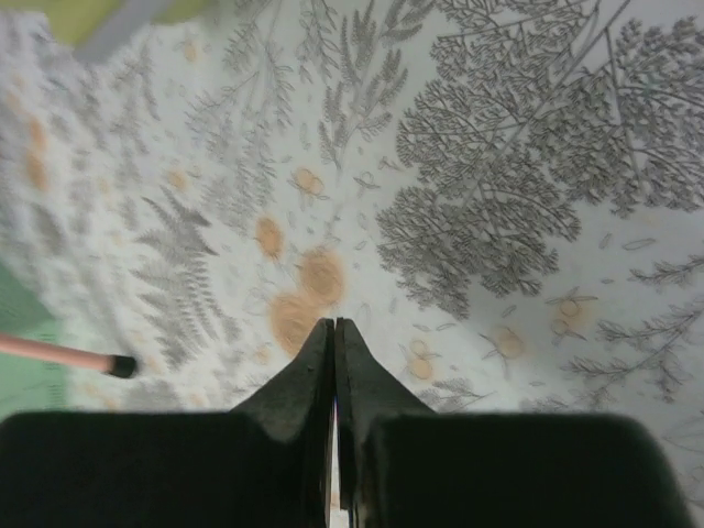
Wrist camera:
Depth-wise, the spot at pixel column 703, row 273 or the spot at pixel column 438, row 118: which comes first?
spot at pixel column 703, row 273
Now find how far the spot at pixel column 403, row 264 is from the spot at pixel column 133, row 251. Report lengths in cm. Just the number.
23.6
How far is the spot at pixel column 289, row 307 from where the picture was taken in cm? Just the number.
26.9
